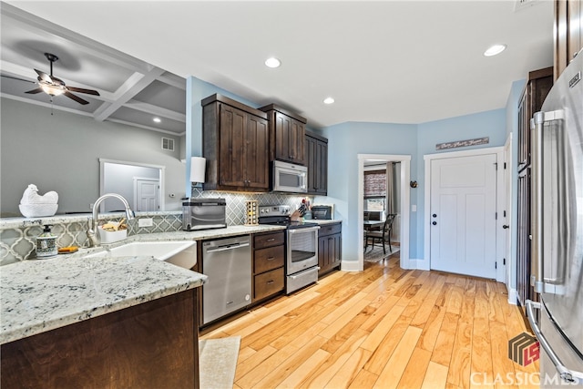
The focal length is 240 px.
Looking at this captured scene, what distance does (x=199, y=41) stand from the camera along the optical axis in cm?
225

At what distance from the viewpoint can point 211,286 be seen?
238 centimetres

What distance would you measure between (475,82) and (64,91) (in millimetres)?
5255

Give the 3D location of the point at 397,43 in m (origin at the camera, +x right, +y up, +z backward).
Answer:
(1.00, 1.42, -2.25)

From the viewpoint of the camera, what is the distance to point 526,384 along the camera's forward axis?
1662 mm

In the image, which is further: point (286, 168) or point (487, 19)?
point (286, 168)

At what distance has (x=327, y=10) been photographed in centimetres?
186

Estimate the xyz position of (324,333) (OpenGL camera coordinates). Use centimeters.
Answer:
(32, -134, -231)

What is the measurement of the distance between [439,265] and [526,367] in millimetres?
2605

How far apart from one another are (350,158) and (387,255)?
2537mm

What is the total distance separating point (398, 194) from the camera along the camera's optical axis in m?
7.07

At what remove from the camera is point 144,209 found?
19.5 feet

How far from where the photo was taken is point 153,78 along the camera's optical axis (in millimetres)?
3303

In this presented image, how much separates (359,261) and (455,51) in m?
3.32

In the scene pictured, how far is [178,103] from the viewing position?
4.44 meters

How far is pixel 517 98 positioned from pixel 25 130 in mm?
7526

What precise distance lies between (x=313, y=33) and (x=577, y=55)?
175 centimetres

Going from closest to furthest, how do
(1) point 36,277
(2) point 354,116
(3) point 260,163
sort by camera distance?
(1) point 36,277, (3) point 260,163, (2) point 354,116

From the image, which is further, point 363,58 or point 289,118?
point 289,118

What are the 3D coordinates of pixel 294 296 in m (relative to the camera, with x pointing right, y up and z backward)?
(0.04, -1.36, -3.20)

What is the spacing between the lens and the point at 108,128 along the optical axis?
514cm

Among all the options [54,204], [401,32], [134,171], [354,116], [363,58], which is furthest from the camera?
[134,171]

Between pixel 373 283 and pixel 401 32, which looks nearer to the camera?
pixel 401 32
